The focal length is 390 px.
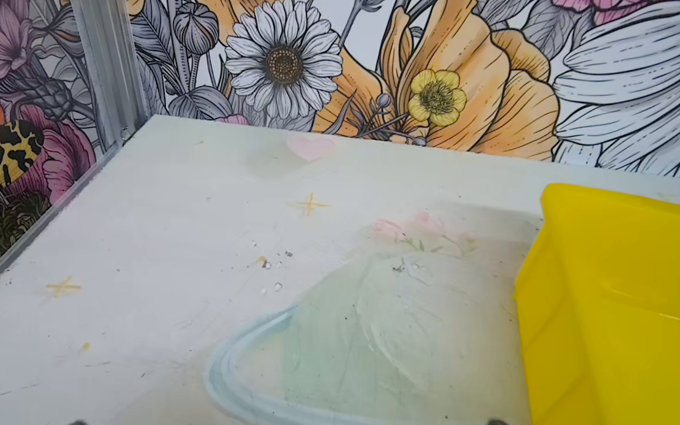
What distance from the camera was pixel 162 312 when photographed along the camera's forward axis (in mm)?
249

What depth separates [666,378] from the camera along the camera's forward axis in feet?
0.842

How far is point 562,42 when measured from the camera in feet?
1.328

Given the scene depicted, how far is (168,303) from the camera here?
25.6 cm

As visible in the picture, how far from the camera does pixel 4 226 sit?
1.013 ft

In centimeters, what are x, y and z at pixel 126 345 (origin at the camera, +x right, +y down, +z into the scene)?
(-13.3, 7.7, 22.8)

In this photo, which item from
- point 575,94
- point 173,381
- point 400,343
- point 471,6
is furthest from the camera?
point 575,94

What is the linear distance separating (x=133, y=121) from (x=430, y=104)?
35.0 cm

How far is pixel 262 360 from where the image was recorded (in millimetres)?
232

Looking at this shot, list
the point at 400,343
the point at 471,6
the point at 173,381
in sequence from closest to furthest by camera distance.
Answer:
the point at 173,381, the point at 400,343, the point at 471,6

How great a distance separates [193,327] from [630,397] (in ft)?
0.851

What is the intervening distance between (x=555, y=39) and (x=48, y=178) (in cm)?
50.2

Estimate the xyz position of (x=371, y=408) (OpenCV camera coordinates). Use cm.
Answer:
(1.6, 10.1, 21.8)

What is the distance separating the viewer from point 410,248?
32.0cm

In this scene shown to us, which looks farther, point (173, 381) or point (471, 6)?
point (471, 6)

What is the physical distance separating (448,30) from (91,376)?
0.403 m

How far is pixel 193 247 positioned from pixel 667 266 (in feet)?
1.030

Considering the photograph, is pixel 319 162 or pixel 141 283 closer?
pixel 141 283

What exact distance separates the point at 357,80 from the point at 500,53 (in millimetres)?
141

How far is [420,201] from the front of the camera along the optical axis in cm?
36.5

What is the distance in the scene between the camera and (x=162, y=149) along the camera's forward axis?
38.8 cm

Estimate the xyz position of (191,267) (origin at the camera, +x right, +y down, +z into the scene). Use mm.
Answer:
(-112, 38, 281)

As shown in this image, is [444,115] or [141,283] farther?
[444,115]
